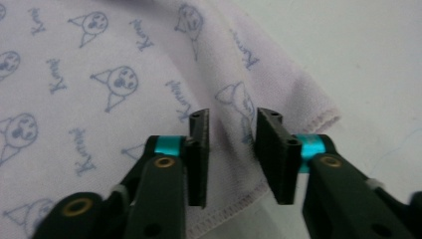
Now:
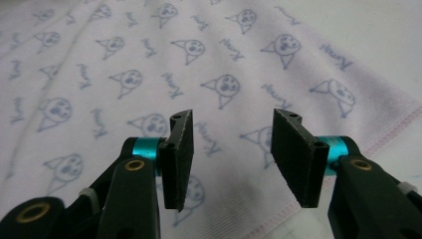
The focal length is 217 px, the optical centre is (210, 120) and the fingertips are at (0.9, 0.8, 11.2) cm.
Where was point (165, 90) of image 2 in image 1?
[46, 81]
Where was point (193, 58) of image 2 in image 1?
[90, 38]
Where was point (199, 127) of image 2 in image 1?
[75, 135]
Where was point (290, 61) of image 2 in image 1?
[201, 50]
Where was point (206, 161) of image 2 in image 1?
[75, 181]
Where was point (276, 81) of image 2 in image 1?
[185, 76]
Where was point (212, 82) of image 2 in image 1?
[106, 73]
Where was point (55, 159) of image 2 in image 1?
out of view
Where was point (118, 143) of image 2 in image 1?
out of view
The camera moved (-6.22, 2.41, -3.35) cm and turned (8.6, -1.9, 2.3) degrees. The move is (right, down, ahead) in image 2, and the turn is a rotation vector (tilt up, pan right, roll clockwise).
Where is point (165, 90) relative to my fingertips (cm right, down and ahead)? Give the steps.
Same point in image 1: (46, 81)
Lens distortion: small
Without the rotation = (46, 81) rotated by (-8.6, 1.9, -2.3) degrees = (58, 121)
Disparity in x = 58 - 165 = -107 px
Pixels from centre = 58 - 210 = -152 px
Depth = (focal length × move right - pixels from centre × move ahead) / disparity = (217 × (-6.22) - (-152) × (-3.35)) / (-107) = (-1349.74 - 509.2) / (-107) = -1858.94 / (-107) = 17.4 cm
Right of the camera = (x - centre x) × depth / focal length = (165 - 210) × 17.4 / 217 = -3.6 cm
Down from the camera = (y - centre y) × depth / focal length = (90 - 120) × 17.4 / 217 = -2.4 cm
Offset = (right, down, depth) - fingertips = (-3.6, -2.4, 17.4) - (0.9, 0.8, 11.2) = (-4.5, -3.2, 6.2) cm
Would the fingertips close on that exact spot? no
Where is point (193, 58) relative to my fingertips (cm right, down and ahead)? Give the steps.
Same point in image 1: (90, 38)
Lens distortion: small
Without the rotation = (90, 38) rotated by (-8.6, 1.9, -2.3) degrees = (102, 79)
Disparity in x = 102 - 193 = -91 px
Pixels from centre = 102 - 210 = -108 px
Depth = (focal length × move right - pixels from centre × move ahead) / disparity = (217 × (-6.22) - (-108) × (-3.35)) / (-91) = (-1349.74 - 361.8) / (-91) = -1711.54 / (-91) = 18.8 cm
Right of the camera = (x - centre x) × depth / focal length = (193 - 210) × 18.8 / 217 = -1.5 cm
Down from the camera = (y - centre y) × depth / focal length = (58 - 120) × 18.8 / 217 = -5.4 cm
Offset = (right, down, depth) - fingertips = (-1.5, -5.4, 18.8) - (0.9, 0.8, 11.2) = (-2.4, -6.2, 7.6) cm
Would the fingertips close on that exact spot? no
